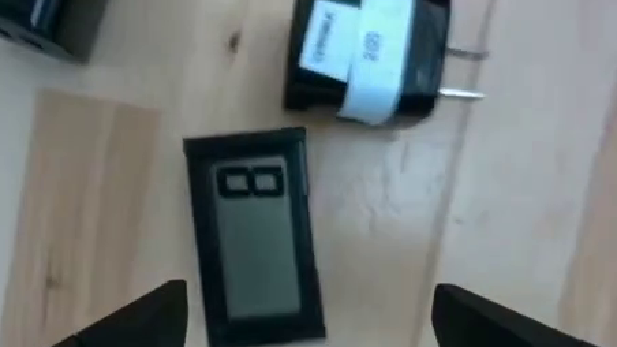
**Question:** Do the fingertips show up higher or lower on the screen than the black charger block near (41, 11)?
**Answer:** lower

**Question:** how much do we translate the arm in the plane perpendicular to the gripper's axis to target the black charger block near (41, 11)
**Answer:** 66 millimetres left, 67 millimetres up

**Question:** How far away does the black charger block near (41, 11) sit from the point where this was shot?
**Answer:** about 105 millimetres

